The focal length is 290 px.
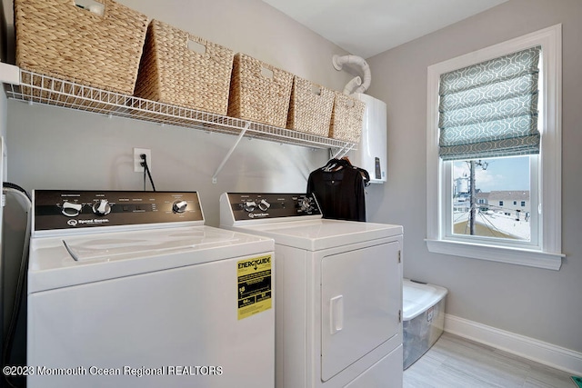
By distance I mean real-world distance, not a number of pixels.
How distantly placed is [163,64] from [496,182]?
8.16 feet

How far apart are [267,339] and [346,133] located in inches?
60.8

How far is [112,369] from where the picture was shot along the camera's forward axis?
0.69 metres

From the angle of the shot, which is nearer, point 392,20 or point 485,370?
point 485,370

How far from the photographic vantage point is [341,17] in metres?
2.28

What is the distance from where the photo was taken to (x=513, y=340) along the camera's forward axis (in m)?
2.10

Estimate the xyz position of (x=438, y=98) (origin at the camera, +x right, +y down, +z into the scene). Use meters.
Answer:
(1.29, -0.83, 2.49)

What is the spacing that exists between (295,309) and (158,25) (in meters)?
1.27

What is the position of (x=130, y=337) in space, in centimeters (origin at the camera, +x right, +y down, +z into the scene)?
(-40, 36, 72)

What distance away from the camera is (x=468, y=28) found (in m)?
2.33

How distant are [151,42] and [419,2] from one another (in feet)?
6.42

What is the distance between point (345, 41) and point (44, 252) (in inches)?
107

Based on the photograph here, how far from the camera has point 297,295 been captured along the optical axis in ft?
3.70

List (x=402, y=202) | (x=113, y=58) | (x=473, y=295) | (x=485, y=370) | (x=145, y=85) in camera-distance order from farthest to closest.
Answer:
(x=402, y=202) > (x=473, y=295) > (x=485, y=370) > (x=145, y=85) > (x=113, y=58)

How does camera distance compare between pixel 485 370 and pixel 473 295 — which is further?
pixel 473 295

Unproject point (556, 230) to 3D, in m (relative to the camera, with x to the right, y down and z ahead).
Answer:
(1.79, 0.25, 1.93)

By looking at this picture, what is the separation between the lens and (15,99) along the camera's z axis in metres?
1.20

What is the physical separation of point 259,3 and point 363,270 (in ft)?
6.49

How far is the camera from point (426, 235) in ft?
8.38

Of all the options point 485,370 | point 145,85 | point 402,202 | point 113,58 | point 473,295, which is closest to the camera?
point 113,58

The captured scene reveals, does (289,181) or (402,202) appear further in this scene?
(402,202)

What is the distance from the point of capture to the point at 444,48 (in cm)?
247

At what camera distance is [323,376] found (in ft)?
3.65
